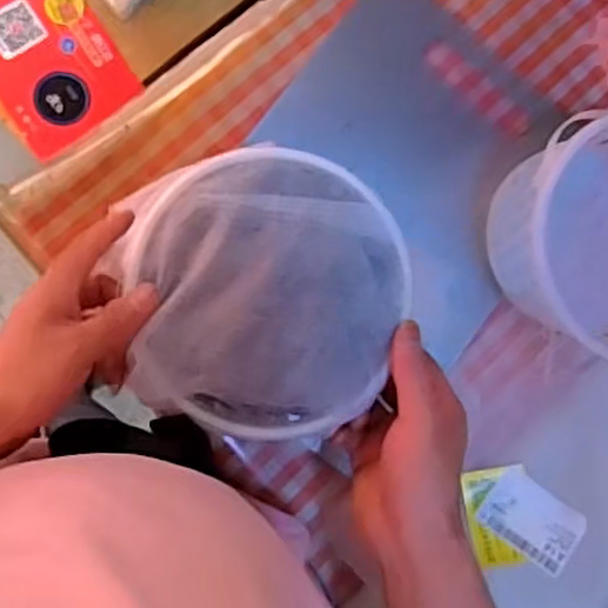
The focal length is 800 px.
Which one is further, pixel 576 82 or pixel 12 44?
pixel 12 44

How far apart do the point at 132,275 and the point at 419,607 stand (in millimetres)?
243

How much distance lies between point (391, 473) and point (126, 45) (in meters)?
0.491

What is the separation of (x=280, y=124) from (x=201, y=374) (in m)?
0.229

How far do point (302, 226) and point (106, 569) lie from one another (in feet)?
0.729

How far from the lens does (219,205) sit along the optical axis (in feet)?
1.523

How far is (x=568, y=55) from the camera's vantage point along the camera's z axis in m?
0.645

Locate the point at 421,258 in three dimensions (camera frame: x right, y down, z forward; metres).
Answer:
(0.095, -0.038, 0.641)

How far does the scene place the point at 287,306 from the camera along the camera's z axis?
0.467m

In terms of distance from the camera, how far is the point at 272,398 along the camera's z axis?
480 mm

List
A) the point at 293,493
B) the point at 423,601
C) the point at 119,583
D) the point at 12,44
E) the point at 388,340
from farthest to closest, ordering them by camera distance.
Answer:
the point at 12,44
the point at 293,493
the point at 388,340
the point at 423,601
the point at 119,583

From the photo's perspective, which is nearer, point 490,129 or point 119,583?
point 119,583

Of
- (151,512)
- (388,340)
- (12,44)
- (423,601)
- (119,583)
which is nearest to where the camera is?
(119,583)

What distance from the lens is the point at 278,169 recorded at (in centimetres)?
47.6

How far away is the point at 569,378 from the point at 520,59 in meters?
0.257

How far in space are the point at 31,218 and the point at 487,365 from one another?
36.4 cm

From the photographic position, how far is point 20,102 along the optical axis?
28.39 inches

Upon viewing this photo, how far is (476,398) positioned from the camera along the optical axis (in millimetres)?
631

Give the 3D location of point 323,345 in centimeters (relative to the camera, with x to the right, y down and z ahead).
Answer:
(1.2, 2.3, 47.4)

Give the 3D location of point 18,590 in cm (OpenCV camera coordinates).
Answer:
(-10.7, 10.6, 30.8)

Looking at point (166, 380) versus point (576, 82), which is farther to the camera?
point (576, 82)

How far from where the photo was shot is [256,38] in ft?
1.958

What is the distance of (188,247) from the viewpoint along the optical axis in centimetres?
46.6
